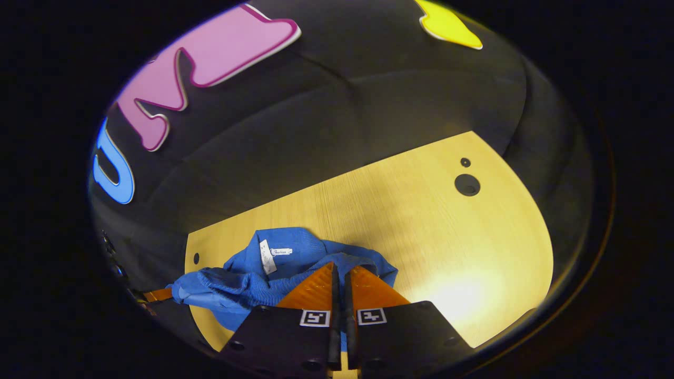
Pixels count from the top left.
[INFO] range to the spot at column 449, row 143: 327 mm
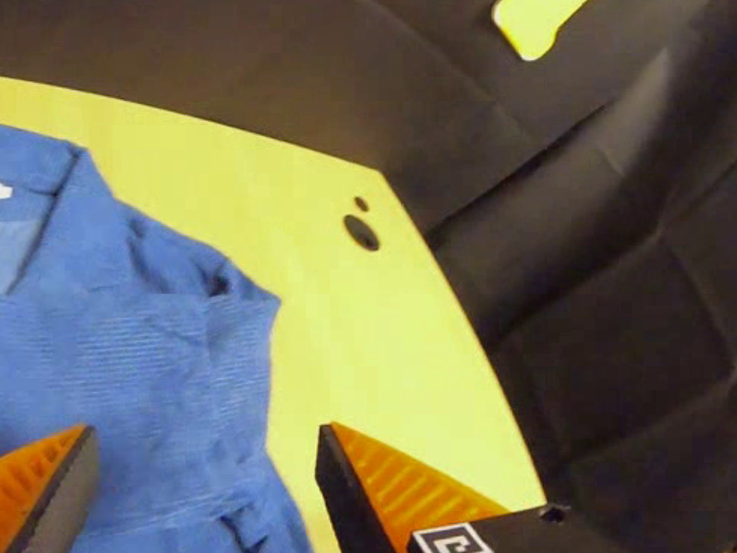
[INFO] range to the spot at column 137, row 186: 329 mm
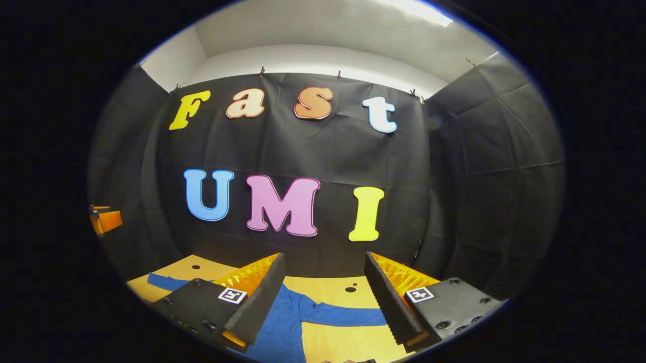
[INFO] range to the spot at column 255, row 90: 740 mm
